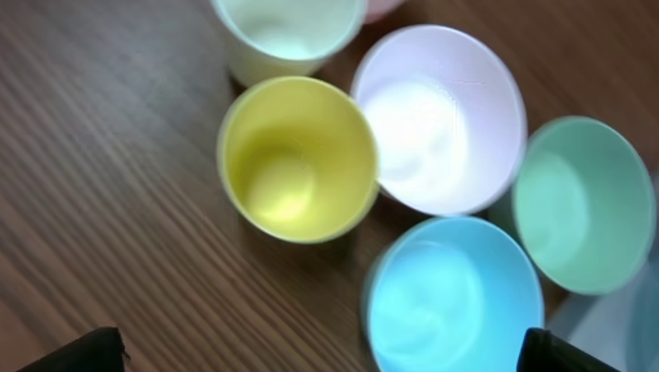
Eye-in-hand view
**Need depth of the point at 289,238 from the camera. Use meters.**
Roughly 0.187 meters.

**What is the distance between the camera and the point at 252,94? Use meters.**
Roughly 0.190 meters.

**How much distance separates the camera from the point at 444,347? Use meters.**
About 0.286 meters.

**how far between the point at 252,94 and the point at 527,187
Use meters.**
The distance is about 0.235 meters.

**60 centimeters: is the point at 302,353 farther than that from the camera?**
No

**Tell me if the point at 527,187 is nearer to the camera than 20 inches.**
Yes

